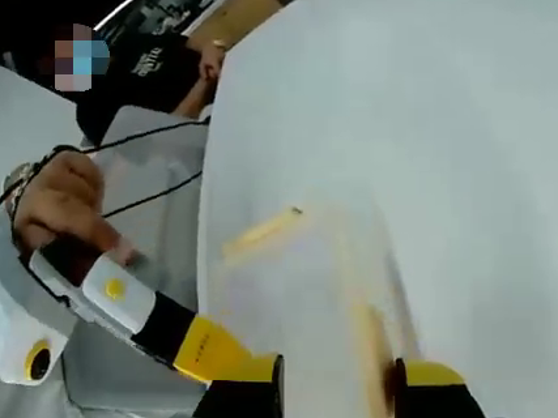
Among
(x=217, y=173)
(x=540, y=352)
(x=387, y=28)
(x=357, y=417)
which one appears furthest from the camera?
(x=217, y=173)

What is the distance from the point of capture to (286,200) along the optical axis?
263 mm

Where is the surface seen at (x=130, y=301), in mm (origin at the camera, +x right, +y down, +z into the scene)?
(-67, 37, 103)

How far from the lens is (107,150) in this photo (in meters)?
0.36

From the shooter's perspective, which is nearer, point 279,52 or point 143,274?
point 143,274

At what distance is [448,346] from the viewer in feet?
0.42

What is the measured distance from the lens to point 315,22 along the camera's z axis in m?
0.38

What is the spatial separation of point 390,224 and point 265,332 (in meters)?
0.14

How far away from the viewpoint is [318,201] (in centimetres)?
23.7

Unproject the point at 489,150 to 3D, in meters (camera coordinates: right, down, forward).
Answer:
(0.143, -0.046, 0.150)

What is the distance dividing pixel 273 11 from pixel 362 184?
1.86 metres

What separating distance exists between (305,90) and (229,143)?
13.4cm

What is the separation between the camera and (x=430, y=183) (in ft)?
0.57

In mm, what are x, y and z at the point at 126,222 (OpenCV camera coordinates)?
(-213, 13, 341)

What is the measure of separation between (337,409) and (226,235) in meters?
0.21

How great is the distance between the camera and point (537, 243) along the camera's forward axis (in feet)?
0.36

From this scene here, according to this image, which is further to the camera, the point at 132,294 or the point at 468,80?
the point at 468,80

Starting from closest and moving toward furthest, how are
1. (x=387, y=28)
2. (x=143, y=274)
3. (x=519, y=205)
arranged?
(x=519, y=205) → (x=387, y=28) → (x=143, y=274)

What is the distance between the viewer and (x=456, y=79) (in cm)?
18.4

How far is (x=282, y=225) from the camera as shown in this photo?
256mm

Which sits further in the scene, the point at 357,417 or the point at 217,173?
the point at 217,173

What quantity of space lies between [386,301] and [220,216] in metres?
0.23

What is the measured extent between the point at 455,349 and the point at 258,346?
16.9 centimetres
